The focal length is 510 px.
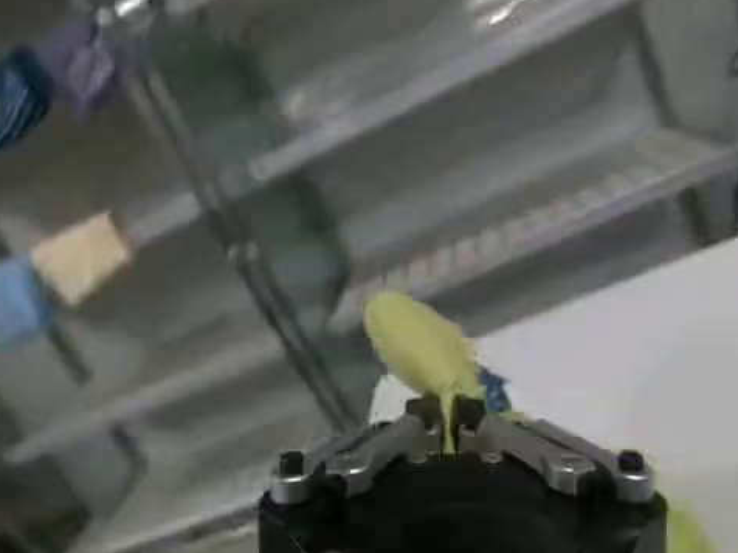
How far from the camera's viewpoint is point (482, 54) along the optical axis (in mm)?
938

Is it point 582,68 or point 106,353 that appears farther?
point 106,353

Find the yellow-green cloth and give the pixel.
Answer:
(420, 350)

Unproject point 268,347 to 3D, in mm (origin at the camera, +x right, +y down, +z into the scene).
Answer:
(-221, 160, 1168)

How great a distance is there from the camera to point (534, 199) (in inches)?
47.10

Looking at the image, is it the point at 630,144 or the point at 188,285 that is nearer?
the point at 630,144

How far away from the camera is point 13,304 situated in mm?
1272

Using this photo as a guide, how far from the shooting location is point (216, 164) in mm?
1069

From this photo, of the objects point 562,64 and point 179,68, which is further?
point 562,64

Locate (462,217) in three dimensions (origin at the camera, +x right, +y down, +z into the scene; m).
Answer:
(0.247, -0.154, 1.327)

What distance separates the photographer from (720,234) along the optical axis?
1.279 m

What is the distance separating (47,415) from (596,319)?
6.242 feet

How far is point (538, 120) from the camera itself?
4.226 ft

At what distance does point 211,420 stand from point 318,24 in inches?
47.95

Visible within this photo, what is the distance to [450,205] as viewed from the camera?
4.546 feet

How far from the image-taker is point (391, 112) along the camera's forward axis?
0.975m

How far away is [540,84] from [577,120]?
0.438 feet

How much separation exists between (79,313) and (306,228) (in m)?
0.824
